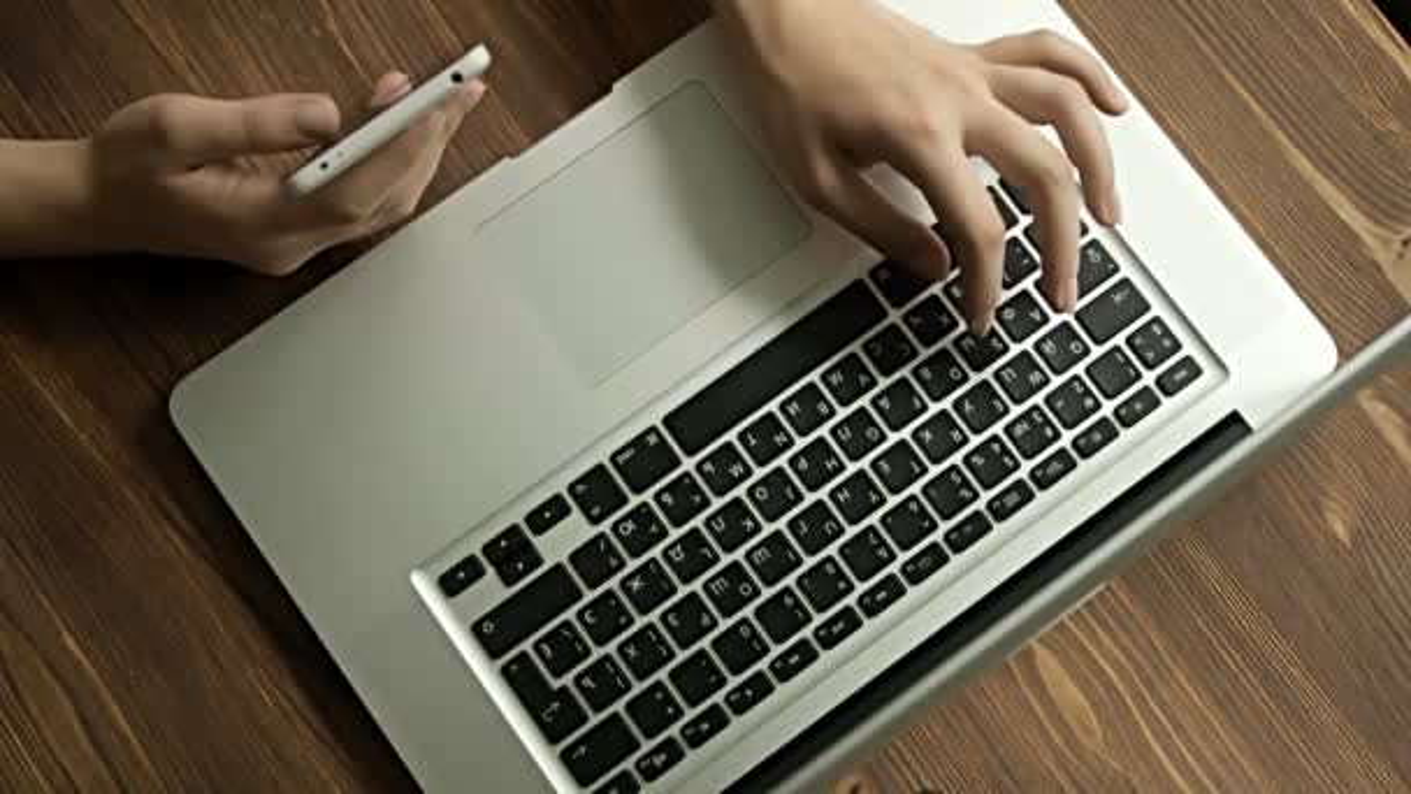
What's the as-the-crow-flies distance from the laptop trackpad at (644,233) to the black keyboard key at (773,367)? Give it in cm. Number only.
Answer:
7.2
What distance is the black keyboard key at (773,367) from the camera at? Give it in cm. Number only.
Answer:
93.3
The length of the black keyboard key at (773,367) is what? Give it in cm. Number only.
Answer:
9.3
Let me know the depth of the white smartphone. Give it in cm. Number only.
Answer:
84.2
The laptop trackpad — how long is it? Give it in cm. Number only.
Answer:
10.5
